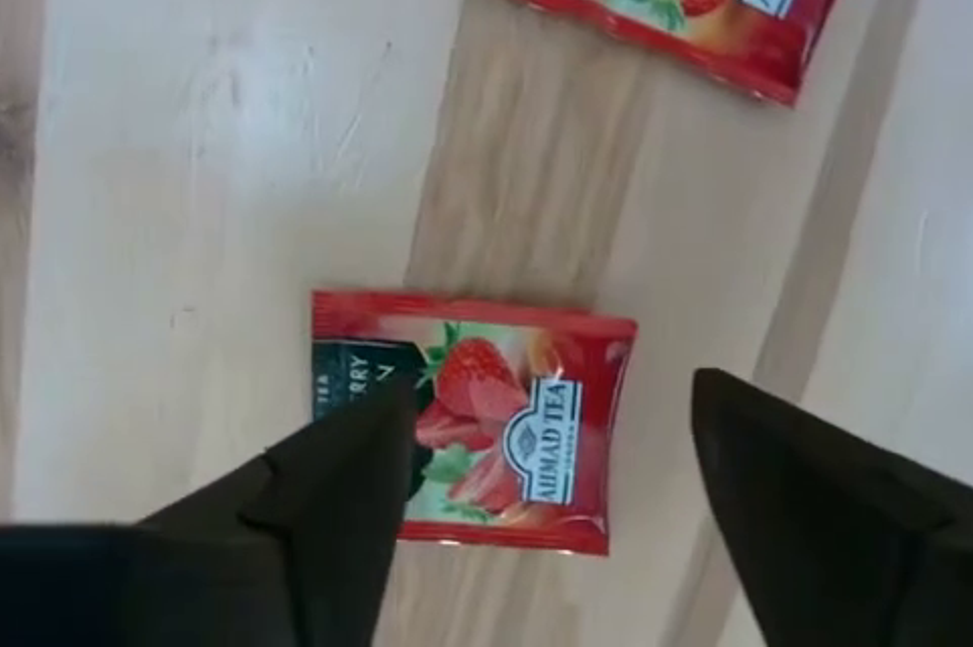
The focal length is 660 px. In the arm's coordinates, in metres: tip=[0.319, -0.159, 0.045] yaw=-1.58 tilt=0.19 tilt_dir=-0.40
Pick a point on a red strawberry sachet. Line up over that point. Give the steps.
Red strawberry sachet: at (518, 364)
Where the gripper would land: (524, 332)
Offset right in the picture ≈ -0.001 m
Offset up in the picture ≈ -0.008 m
Picture right, in the arm's axes = (cos(yaw), sin(yaw)) = (cos(-1.58), sin(-1.58)) = (-0.009, -1.000)
Picture up, in the arm's axes = (-sin(yaw), cos(yaw)) = (1.000, -0.009)
Move = offset right × picture right + offset up × picture up = -0.001 × (-0.009, -1.000) + (-0.008) × (1.000, -0.009) = (-0.008, 0.001) m
New position = tip + move = (0.319, -0.159) + (-0.008, 0.001) = (0.311, -0.158) m
Length of the move = √((-0.008)² + 0.001²) = 0.008 m
Already lined up (within 0.02 m)? 0.008 < 0.02, so yes
